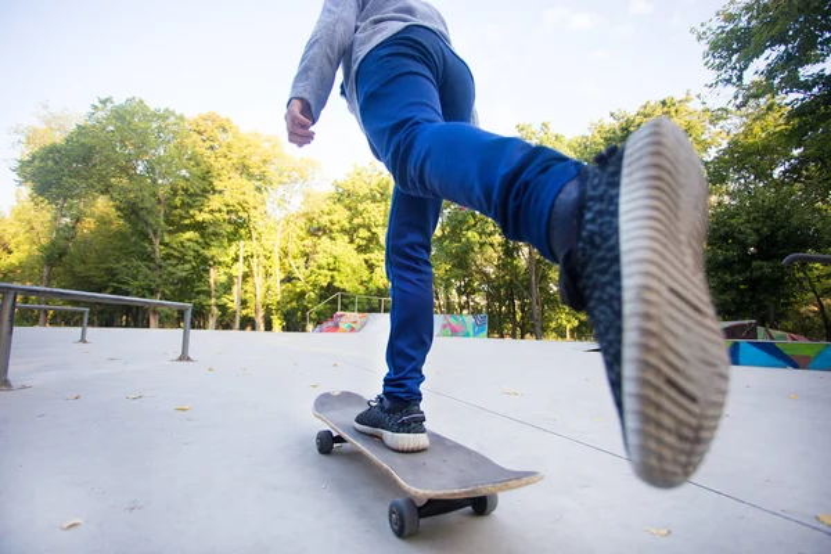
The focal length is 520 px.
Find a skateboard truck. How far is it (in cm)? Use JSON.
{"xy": [431, 508], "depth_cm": 100.2}
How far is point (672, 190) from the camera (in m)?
0.638
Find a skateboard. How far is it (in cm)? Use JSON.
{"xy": [418, 471], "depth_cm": 104.3}
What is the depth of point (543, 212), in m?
0.717
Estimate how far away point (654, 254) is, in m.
0.606
